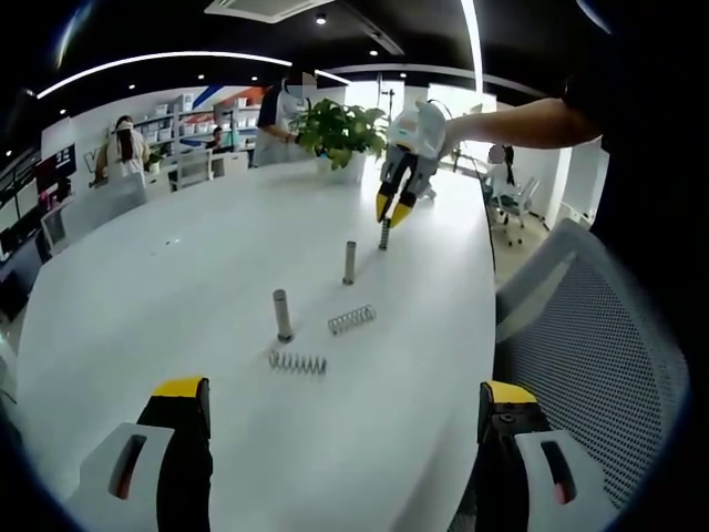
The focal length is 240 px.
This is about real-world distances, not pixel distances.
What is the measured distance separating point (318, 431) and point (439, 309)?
199 mm

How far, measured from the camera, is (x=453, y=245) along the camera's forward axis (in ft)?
1.428

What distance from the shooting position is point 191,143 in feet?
10.694

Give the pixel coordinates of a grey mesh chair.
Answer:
(587,355)

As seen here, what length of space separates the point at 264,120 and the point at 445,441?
1.514m

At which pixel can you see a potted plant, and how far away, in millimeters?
(338, 126), 679 millimeters

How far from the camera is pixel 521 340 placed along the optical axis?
0.218 metres

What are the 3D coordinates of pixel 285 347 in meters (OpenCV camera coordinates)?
(-0.063, 0.070, 0.215)

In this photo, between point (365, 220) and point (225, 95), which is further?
point (225, 95)

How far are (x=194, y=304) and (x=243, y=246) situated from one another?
0.157 m

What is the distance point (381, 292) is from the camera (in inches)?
11.76

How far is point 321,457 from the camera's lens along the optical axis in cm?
13.1

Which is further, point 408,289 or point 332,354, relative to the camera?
point 408,289

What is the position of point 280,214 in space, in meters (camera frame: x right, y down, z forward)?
(-0.160, -0.141, 0.515)

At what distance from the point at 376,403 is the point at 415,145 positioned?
289 mm

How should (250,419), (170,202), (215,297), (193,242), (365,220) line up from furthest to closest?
1. (170,202)
2. (365,220)
3. (193,242)
4. (215,297)
5. (250,419)

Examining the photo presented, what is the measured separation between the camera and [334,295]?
28.6 centimetres

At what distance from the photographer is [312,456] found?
131mm

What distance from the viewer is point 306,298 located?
10.96 inches
